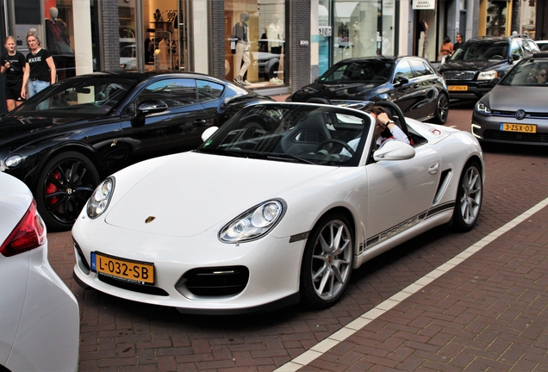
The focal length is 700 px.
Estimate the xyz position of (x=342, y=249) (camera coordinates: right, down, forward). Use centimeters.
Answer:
(48, 44, 492)

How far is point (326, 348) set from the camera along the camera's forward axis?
4.19m

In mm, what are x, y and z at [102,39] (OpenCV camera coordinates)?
(-3772, -3224, 15430)

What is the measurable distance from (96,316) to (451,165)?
11.3ft

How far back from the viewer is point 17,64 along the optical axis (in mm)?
11773

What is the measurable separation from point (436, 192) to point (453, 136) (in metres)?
0.80

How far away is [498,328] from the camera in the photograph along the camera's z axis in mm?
4473

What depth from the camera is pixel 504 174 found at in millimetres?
9930

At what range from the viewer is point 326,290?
4.84m

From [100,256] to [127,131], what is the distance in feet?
11.5

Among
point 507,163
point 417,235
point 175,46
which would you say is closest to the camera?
point 417,235

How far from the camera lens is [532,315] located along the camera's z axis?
15.4ft

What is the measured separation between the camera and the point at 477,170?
6906 mm

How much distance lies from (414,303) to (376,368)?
3.77ft

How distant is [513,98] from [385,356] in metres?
8.50

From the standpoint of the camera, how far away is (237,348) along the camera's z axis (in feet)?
13.7

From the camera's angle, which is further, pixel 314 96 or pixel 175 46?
pixel 175 46

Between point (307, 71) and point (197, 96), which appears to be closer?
point (197, 96)

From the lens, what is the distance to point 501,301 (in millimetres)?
4969

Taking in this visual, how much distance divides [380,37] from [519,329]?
23112 mm

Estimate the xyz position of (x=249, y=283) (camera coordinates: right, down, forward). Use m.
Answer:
(-0.15, 0.59, 4.24)

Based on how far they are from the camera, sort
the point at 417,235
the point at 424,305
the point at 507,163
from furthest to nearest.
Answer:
the point at 507,163
the point at 417,235
the point at 424,305

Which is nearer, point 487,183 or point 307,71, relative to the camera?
point 487,183
